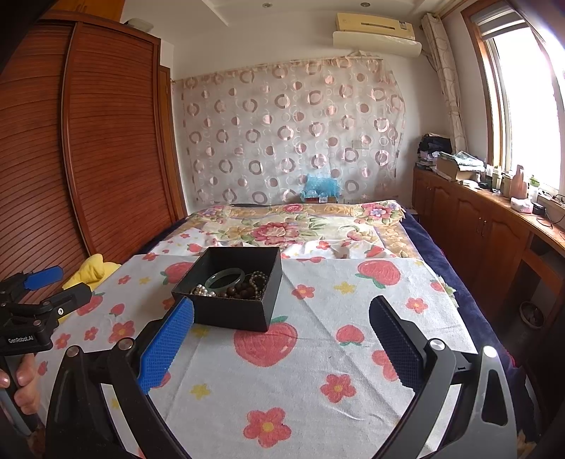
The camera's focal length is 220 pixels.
Calculate the distance from pixel (255, 109) to pixel (230, 170). -> A string stretched from pixel (255, 109) to pixel (230, 170) would measure 0.67 m.
Quick one: depth of pixel (255, 109)? -> Pixel (255, 109) has a depth from the camera of 1.83 m.
From the camera, how far is pixel (233, 196)? -> Relative to the camera, pixel (233, 196) sits at a depth of 2.25 m.
Given pixel (171, 138) and pixel (164, 252), return the one farther from the camera. -> Between pixel (171, 138) and pixel (164, 252), the greater distance from the camera belongs to pixel (171, 138).
From this vantage point, how far off is pixel (230, 170)? -> From the lens, pixel (230, 170) is about 2.13 m away.
